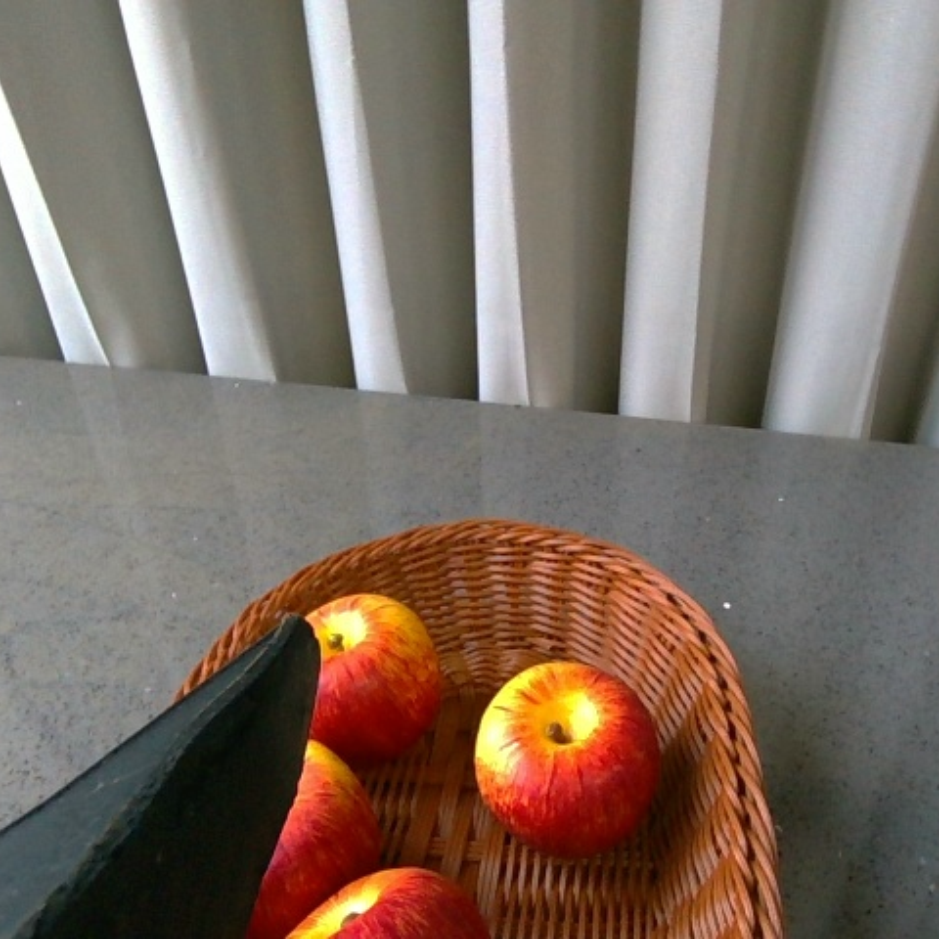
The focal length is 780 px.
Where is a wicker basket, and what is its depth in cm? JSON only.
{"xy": [511, 595], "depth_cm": 42.0}
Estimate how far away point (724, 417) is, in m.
0.699
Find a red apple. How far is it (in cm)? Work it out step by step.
Pixel: (568, 754)
Edge pixels: (483, 716), (651, 800)
Size in pixels = sqrt((651 - 483)^2 + (800 - 716)^2) = 188 px
Physical size ≈ 7.0 cm
Distance from the camera = focal length * physical size / size in pixels = 780 * 7.0 / 188 = 29.0 cm
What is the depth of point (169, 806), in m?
0.067
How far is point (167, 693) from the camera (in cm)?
41.3
